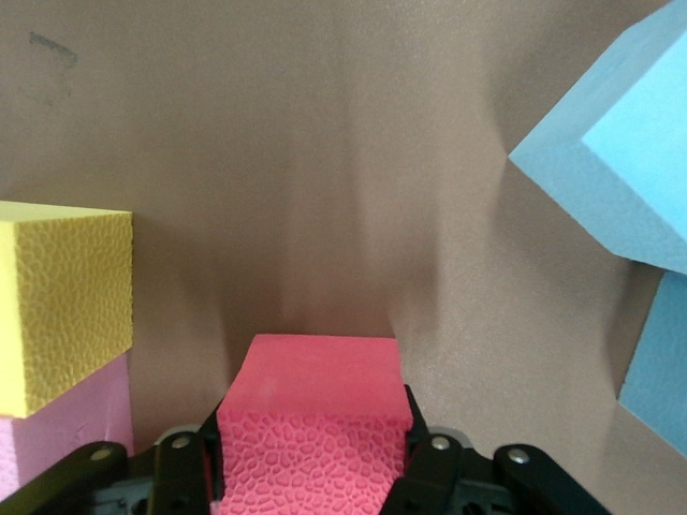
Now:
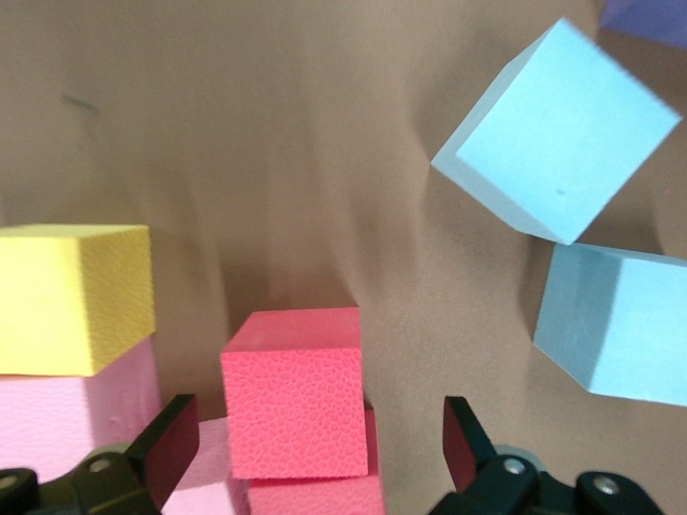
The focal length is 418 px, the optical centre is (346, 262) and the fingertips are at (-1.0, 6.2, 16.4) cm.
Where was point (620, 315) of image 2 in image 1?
out of view
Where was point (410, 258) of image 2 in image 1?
[468, 279]
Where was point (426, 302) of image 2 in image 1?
[484, 337]
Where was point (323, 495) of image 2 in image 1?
out of view
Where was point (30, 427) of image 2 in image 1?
out of view
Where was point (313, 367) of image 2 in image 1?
[345, 439]
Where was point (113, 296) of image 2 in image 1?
[70, 304]
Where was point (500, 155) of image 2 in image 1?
[650, 144]
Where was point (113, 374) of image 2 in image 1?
[63, 410]
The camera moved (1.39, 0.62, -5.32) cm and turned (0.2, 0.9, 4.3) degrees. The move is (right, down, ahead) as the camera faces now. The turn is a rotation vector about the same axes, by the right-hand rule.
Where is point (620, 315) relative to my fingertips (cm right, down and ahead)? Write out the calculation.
Match in image 1: out of view, so can't triangulate
Depth by eye ≈ 16.9 cm
Right of the camera = (x − centre x) × depth / focal length = (620 − 346) × 16.9 / 418 = 11.1 cm
Down from the camera = (y − centre y) × depth / focal length = (315 − 262) × 16.9 / 418 = 2.1 cm
Offset = (right, down, depth) − fingertips = (11.1, 2.1, 16.9) − (-1.0, 6.2, 16.4) = (12.1, -4.1, 0.5) cm
Would the fingertips close on that exact spot? no
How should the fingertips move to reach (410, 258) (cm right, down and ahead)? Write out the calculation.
Match in image 1: (468, 279)
Lens distortion: small
Corrected for the turn = (468, 279) rotated by (-0.2, -0.9, -4.3) degrees = (462, 271)
Shift in x = 462 − 410 = 52 px
Pixels from centre = 462 − 346 = 116 px
Depth = (focal length × move right − pixels from centre × move ahead) / shift = (418 × 1.39 − 116 × (-5.32)) / 52 = (581.02 − (-617.12)) / 52 = 1198.14 / 52 = 23.0 cm
Right of the camera = (x − centre x) × depth / focal length = (410 − 346) × 23.0 / 418 = 3.5 cm
Down from the camera = (y − centre y) × depth / focal length = (258 − 262) × 23.0 / 418 = -0.2 cm
Offset = (right, down, depth) − fingertips = (3.5, -0.2, 23.0) − (-1.0, 6.2, 16.4) = (4.5, -6.4, 6.6) cm
Would the fingertips close on that exact spot? no
